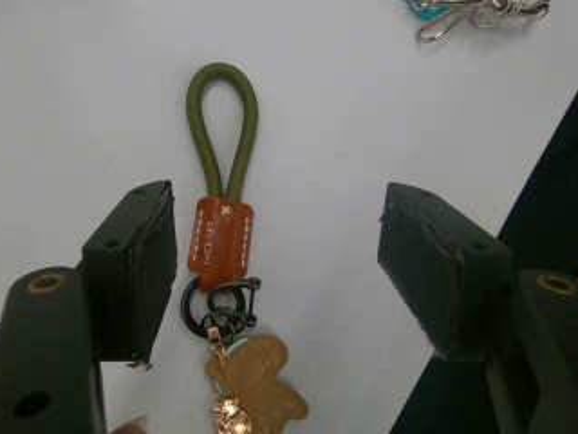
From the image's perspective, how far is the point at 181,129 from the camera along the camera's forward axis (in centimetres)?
17.7

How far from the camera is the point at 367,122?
0.203 meters

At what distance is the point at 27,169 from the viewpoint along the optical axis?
0.515 feet

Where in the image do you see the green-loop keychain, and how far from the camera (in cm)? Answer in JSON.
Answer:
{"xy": [226, 225], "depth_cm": 16.5}

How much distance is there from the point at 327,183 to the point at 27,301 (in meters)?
0.147

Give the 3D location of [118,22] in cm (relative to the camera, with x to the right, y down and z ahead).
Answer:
(-7.9, -9.0, 17.3)

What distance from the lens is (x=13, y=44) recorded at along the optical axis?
0.160 m

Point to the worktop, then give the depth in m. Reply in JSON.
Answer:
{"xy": [8, 109], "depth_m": 0.157}

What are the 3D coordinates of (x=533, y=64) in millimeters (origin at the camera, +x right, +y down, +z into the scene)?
(138, -87, 235)

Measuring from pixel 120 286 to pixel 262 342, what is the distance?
106 mm

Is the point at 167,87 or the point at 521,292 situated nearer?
the point at 521,292

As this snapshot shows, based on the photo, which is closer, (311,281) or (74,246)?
(74,246)

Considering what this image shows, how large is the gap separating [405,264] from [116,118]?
138 mm

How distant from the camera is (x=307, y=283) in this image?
18.6 centimetres

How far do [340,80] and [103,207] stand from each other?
13.0 centimetres

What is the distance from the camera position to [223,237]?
164mm

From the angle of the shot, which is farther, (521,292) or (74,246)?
(74,246)

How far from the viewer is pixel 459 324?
0.268ft

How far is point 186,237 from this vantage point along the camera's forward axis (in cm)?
17.3
